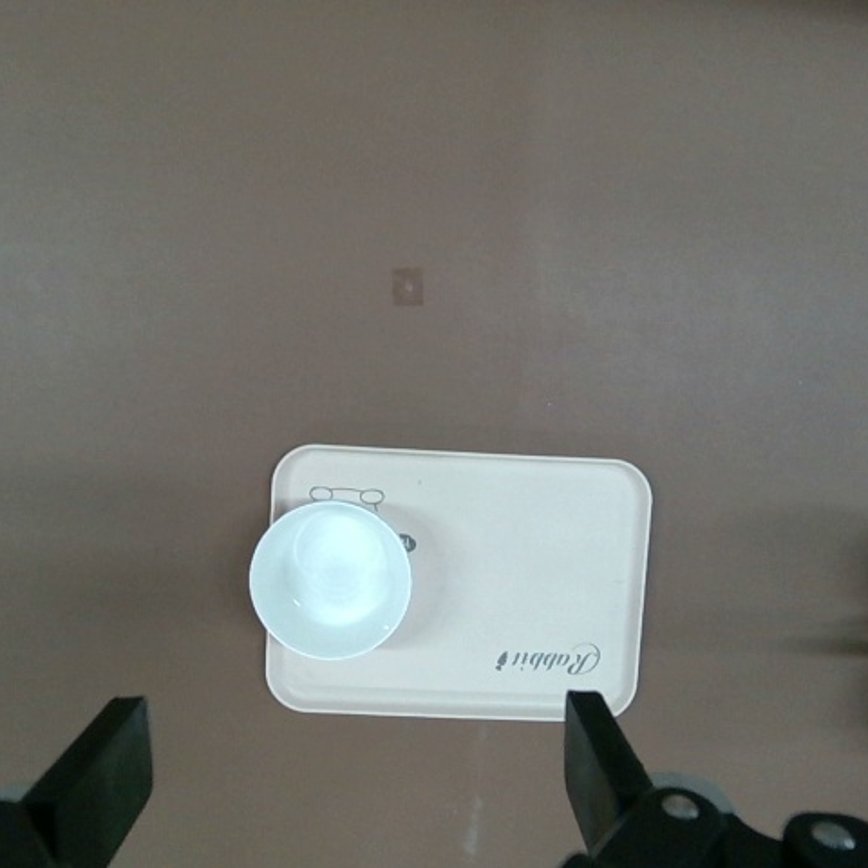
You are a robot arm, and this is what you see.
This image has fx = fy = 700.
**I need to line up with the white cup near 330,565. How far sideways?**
2.0 inches to the left

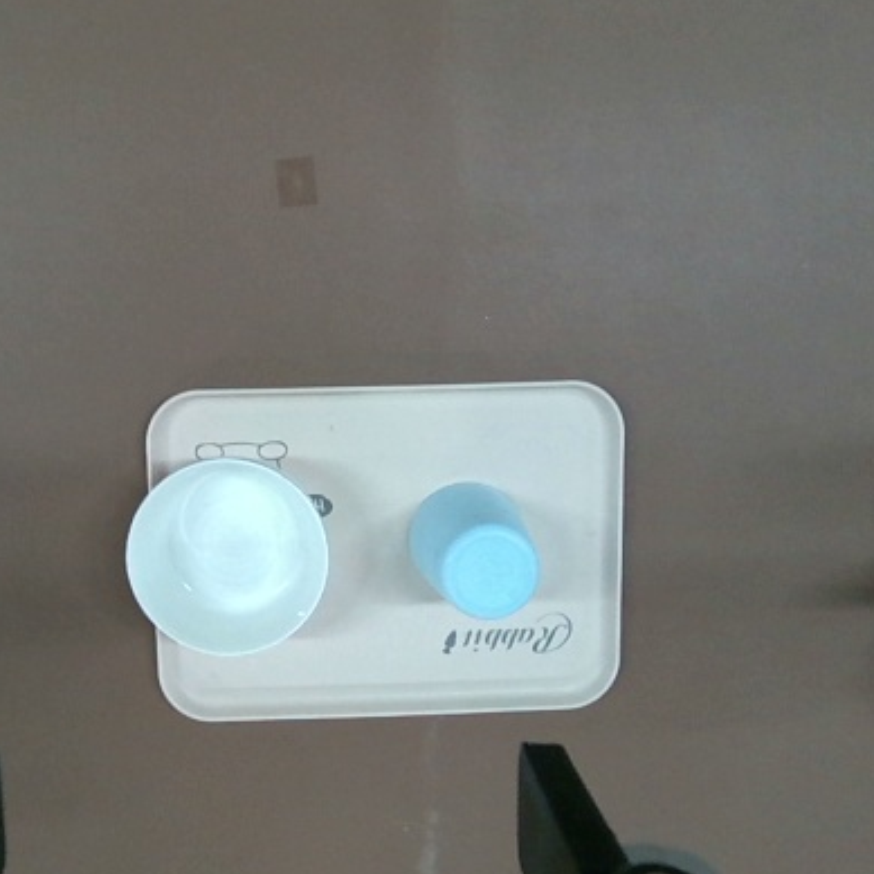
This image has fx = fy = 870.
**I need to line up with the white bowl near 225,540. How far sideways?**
2.0 inches to the left

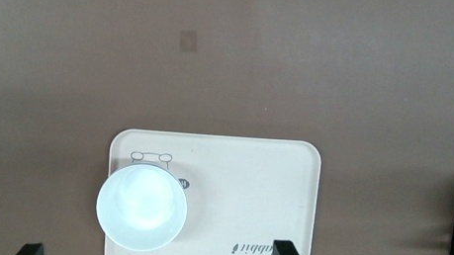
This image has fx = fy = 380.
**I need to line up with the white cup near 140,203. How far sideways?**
2.1 inches to the left

